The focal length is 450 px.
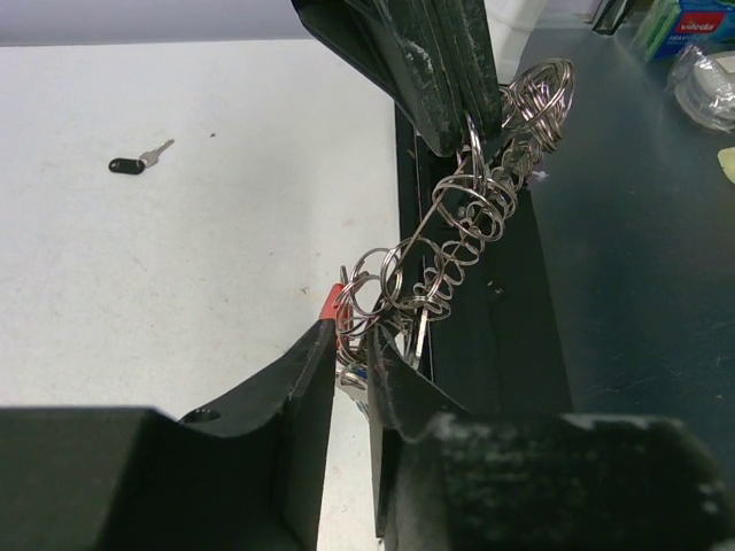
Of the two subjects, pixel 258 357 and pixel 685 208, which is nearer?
pixel 258 357

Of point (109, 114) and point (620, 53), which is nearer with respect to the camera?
point (109, 114)

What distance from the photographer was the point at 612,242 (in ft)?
1.703

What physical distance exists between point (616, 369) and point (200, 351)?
16.78 inches

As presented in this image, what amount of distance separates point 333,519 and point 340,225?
0.307m

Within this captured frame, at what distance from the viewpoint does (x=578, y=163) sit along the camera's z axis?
1.868 ft

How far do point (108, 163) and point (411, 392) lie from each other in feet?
2.020

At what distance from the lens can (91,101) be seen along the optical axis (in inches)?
24.47

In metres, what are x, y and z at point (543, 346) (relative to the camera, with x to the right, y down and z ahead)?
(0.185, 0.068, 0.465)

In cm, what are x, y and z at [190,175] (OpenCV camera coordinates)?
(-22.0, -13.3, 56.5)

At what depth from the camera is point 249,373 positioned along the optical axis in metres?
0.456

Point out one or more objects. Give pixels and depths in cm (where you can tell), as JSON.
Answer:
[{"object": "lone dark-headed key", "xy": [139, 162], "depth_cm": 56.9}, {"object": "clear plastic container", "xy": [703, 86]}, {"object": "green pack", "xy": [689, 23], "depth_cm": 59.1}, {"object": "white desk", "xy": [172, 264], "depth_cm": 51.1}]

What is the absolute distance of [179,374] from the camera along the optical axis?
0.456 metres

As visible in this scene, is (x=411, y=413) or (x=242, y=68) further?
(x=242, y=68)

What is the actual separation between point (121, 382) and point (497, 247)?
42.6 cm

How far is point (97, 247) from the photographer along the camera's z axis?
52.1 cm

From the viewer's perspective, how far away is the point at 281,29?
708 millimetres

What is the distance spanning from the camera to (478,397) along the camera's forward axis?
1.458ft
